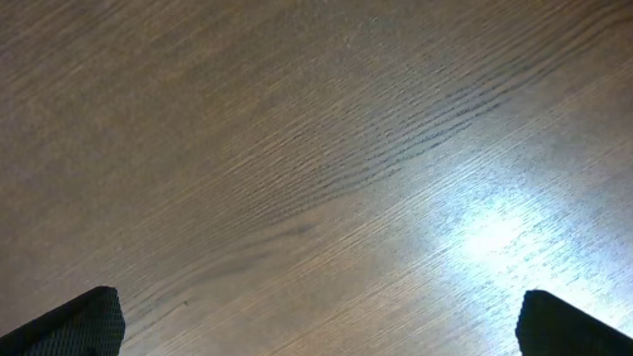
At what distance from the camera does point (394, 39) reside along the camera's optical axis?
26.2cm

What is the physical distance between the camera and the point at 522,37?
27.1 centimetres

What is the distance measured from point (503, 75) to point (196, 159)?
21.6 cm

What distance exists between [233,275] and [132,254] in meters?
0.071

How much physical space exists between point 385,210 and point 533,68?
0.467 feet

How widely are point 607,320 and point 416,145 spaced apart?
242 millimetres

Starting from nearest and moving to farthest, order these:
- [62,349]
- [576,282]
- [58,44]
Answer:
[62,349] → [58,44] → [576,282]

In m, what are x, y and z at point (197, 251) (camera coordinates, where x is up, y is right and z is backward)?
(-0.052, -0.083, -0.290)

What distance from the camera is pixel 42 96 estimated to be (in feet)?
0.814

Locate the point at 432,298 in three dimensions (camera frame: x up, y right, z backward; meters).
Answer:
(-0.095, 0.092, -0.325)

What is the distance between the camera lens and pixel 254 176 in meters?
0.278

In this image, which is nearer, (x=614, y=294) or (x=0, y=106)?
(x=0, y=106)

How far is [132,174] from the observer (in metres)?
0.269

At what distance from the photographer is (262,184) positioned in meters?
0.281

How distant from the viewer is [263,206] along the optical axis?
286 mm

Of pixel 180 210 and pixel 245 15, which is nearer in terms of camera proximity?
pixel 245 15

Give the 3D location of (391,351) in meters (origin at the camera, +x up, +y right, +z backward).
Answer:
(-0.140, 0.060, -0.336)

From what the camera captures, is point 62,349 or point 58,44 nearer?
point 62,349

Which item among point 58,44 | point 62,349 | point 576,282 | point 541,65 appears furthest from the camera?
point 576,282

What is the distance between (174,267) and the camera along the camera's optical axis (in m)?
0.292

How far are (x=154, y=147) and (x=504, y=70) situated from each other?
240mm

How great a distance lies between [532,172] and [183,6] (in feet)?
0.876

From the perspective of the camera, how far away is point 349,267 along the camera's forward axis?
0.308 meters
